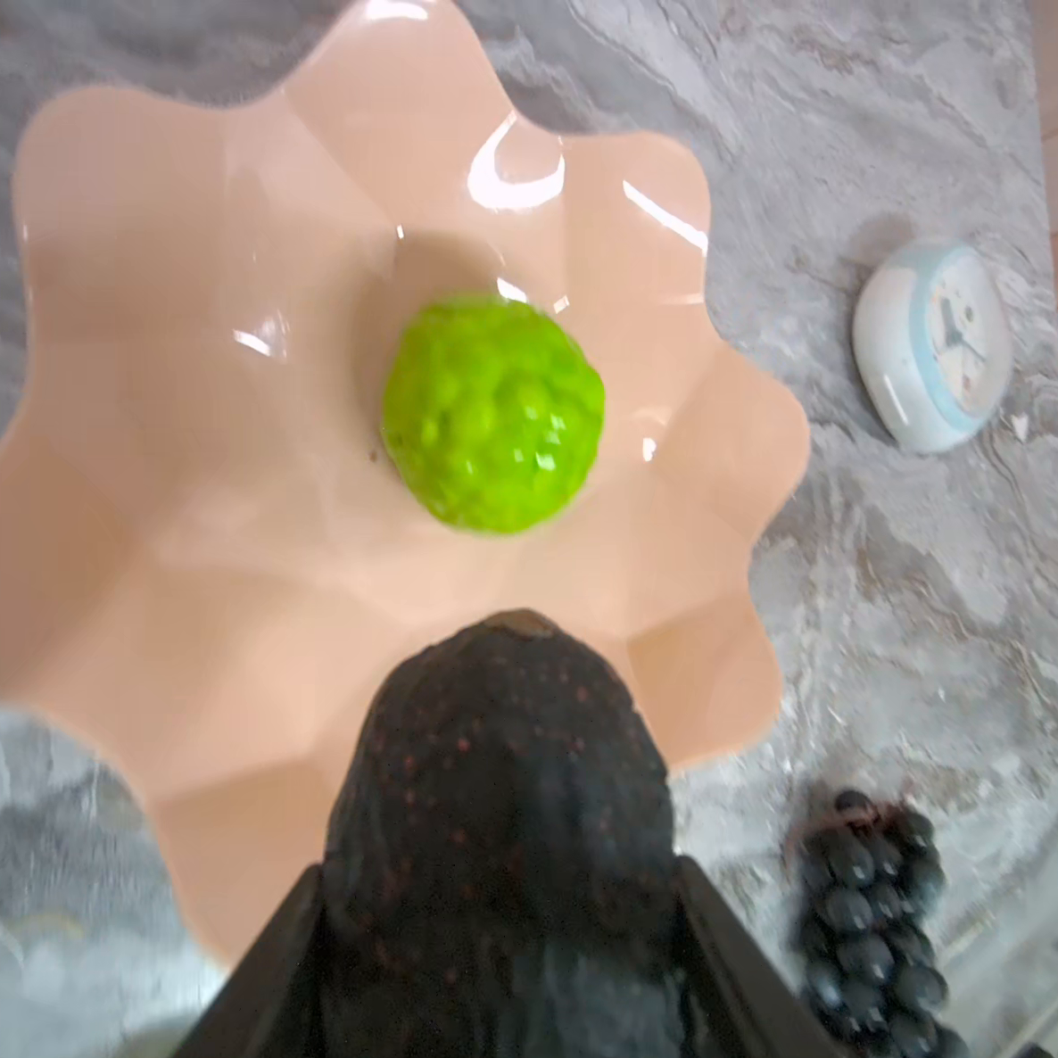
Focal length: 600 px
Question: width of the bumpy lime-green ball? Tell me briefly.
Answer: Just about 70 millimeters.

Question: What is the Euclidean distance between the dark avocado @ (x=492, y=788) and the bumpy lime-green ball @ (x=492, y=417)? Tell me briefly.
Answer: approx 103 millimeters

Question: In this image, which is closer: the dark avocado or the fruit bowl? Tell me briefly.
Answer: The dark avocado, I think.

